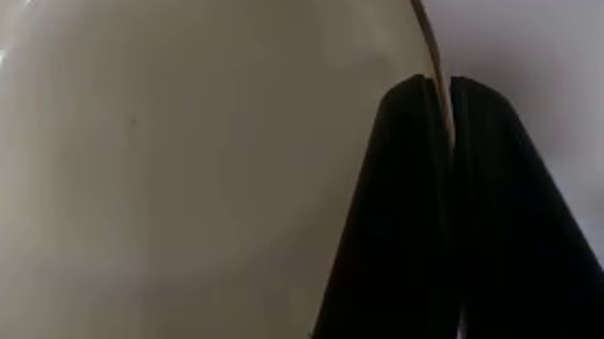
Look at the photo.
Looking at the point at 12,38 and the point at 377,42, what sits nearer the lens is the point at 377,42.
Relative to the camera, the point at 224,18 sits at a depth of 0.172 metres.
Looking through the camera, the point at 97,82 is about 0.183 metres away.
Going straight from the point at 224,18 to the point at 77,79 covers 0.041 metres.
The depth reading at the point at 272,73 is 0.168 metres.
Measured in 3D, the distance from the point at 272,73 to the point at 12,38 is 0.070 metres.
